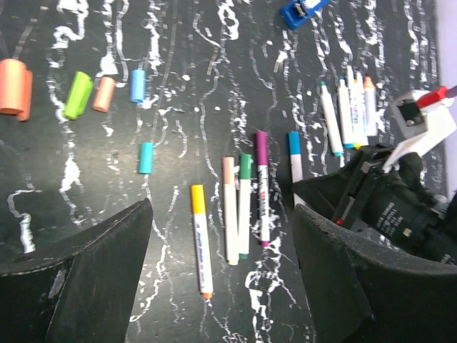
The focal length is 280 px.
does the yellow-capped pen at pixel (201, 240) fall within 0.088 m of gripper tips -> no
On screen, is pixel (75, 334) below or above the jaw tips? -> below
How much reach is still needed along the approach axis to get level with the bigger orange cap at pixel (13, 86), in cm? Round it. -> 10
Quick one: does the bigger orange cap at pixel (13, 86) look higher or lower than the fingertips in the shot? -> higher
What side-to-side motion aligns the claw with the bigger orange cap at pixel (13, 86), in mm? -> 160 left
